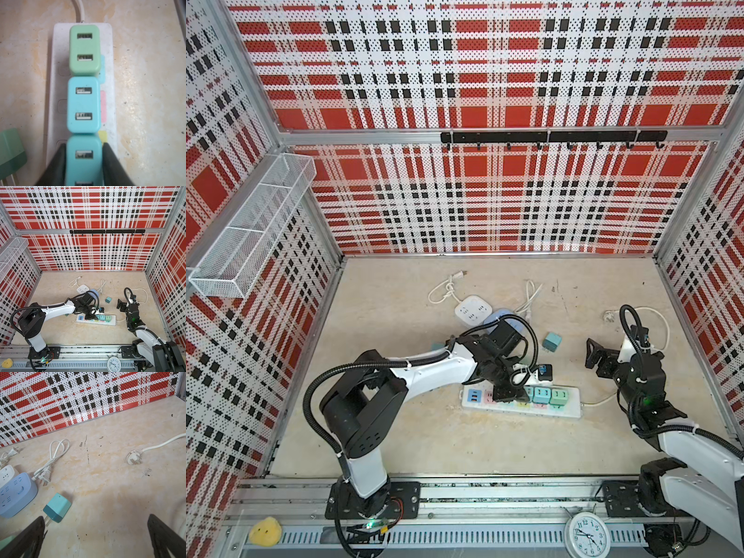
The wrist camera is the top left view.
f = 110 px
| left-right and up-down from the gripper's centerline to the pale blue charger located at column 83, row 105 (inches; positive means right and up) | [+0.0, +1.5] |
| fingertip-to-long white plastic power strip located at column 56, row 84 lateral offset (inches; use signs: + is right) | -1.2 |
| finger-to-mint green charger located at column 84, row 49 gap (inches) | 3.1 |
| fingers-to-long white plastic power strip located at column 56, row 84 vertical offset, tool frame (inches; count up as positive) | +1.2 |
| the long white plastic power strip located at column 56, row 84 ahead of fingertips along the approach axis (inches) | 2.2 |
